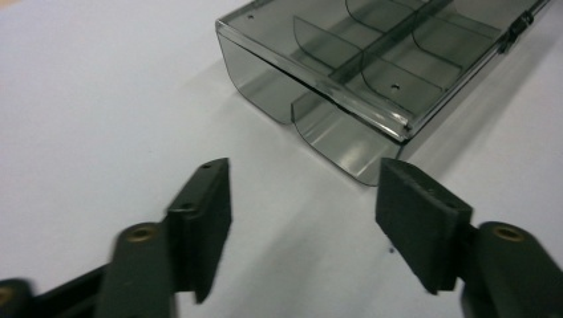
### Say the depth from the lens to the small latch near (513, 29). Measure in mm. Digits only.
133

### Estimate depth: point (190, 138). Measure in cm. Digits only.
17.9

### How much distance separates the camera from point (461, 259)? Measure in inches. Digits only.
2.6

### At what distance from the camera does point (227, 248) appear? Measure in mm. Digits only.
139

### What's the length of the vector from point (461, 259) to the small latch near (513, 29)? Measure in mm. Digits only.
125

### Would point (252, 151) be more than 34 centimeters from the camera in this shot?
No

